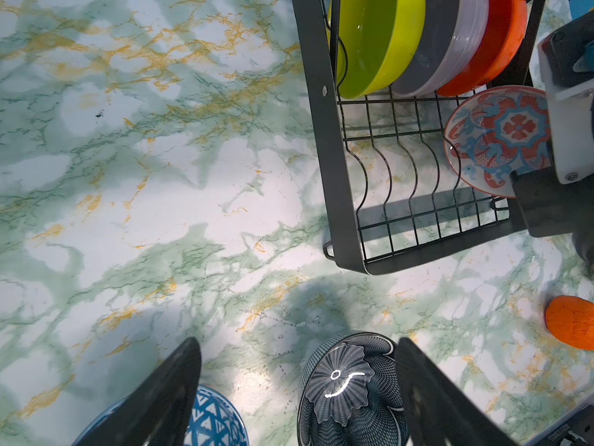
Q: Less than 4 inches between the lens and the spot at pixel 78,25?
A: No.
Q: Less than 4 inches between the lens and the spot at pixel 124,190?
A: No.
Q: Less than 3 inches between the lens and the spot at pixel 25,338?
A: No.
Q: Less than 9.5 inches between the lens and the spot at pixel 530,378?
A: No.
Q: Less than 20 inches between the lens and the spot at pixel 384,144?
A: Yes.
